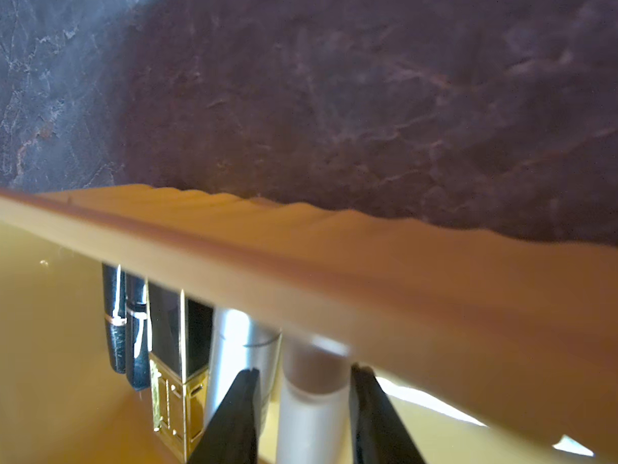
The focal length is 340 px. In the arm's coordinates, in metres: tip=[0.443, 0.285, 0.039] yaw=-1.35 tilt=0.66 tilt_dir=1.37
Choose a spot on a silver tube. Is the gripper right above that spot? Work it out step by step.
Silver tube: at (237, 346)
Going straight down, the gripper lands at: (305, 387)
Error right in the image ≈ -0.024 m
Error up in the image ≈ 0.004 m
Image right, in the arm's axes = (cos(yaw), sin(yaw)) = (cos(-1.35), sin(-1.35)) = (0.219, -0.976)
Image up, in the arm's axes = (-sin(yaw), cos(yaw)) = (0.976, 0.219)
Move = error right · image right + error up · image up = -0.024 · (0.219, -0.976) + 0.004 · (0.976, 0.219) = (-0.001, 0.024) m
Goal = tip + move = (0.443, 0.285) + (-0.001, 0.024) = (0.442, 0.309) m
Distance to move = √((-0.001)² + 0.024²) = 0.024 m
Lined up (within 0.02 m)? 0.024 ≥ 0.02, so no
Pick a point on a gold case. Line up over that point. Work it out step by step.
Gold case: at (178, 404)
Going straight down, the gripper lands at: (305, 387)
Error right in the image ≈ -0.055 m
Error up in the image ≈ -0.031 m
Image right, in the arm's axes = (cos(yaw), sin(yaw)) = (cos(-1.35), sin(-1.35)) = (0.219, -0.976)
Image up, in the arm's axes = (-sin(yaw), cos(yaw)) = (0.976, 0.219)
Move = error right · image right + error up · image up = -0.055 · (0.219, -0.976) + (-0.031) · (0.976, 0.219) = (-0.042, 0.047) m
Goal = tip + move = (0.443, 0.285) + (-0.042, 0.047) = (0.401, 0.332) m
Distance to move = √((-0.042)² + 0.047²) = 0.063 m
Lined up to begin with (within 0.02 m)? 0.063 ≥ 0.02, so no
